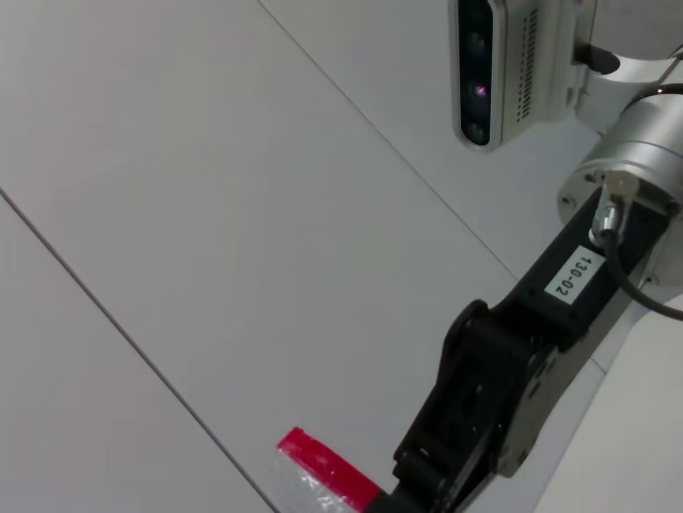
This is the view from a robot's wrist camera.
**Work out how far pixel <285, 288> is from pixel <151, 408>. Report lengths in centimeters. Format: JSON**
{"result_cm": 15.1}

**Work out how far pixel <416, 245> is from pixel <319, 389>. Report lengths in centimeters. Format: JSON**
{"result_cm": 19.3}

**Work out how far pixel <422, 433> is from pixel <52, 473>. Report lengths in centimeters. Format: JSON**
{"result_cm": 27.9}

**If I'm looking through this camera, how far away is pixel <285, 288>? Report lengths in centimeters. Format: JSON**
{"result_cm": 55.2}

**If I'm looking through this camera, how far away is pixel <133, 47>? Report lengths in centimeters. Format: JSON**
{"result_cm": 59.5}

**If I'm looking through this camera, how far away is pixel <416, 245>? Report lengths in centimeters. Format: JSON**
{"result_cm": 64.3}

